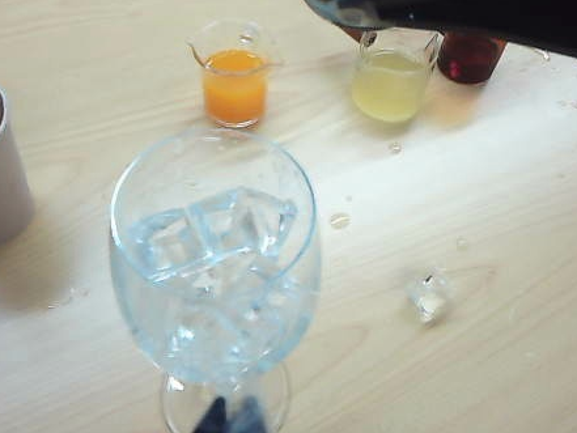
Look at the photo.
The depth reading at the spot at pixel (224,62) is 45 centimeters.
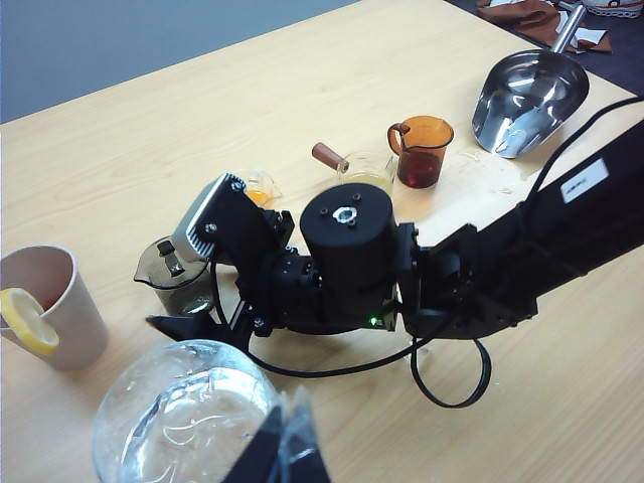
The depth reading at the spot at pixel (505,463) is 34 centimeters.
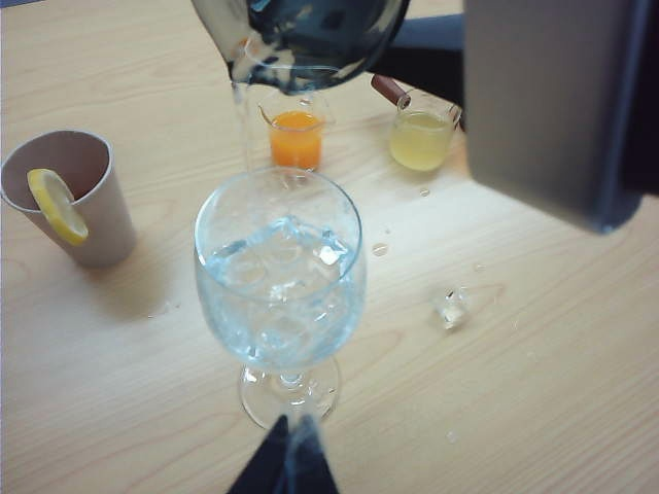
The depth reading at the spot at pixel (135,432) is 32 centimeters.
